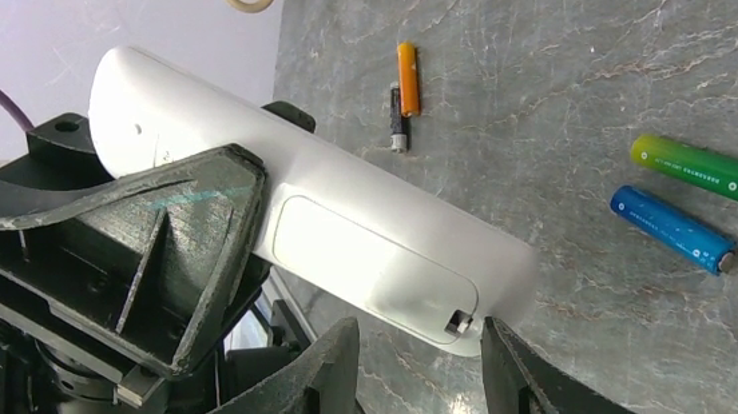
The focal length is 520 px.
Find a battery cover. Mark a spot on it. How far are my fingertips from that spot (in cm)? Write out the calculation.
Where the fingertips would meet: pixel (417, 329), depth ≈ 14.9 cm
Battery cover: pixel (361, 258), depth ≈ 14.5 cm
Forward = object depth − fingertip depth = 14.5 − 14.9 = -0.4 cm
Right of the fingertips ≈ -1.5 cm
Down from the fingertips ≈ -2.0 cm
Distance = √(forward² + right² + down²) = √((-0.4)² + (-1.5)² + (-2.0)²) = 2.5 cm
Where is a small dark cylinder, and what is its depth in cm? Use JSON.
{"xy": [396, 124], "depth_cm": 31.3}
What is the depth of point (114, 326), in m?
0.166
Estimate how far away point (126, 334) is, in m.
0.166
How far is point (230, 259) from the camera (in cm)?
15.0
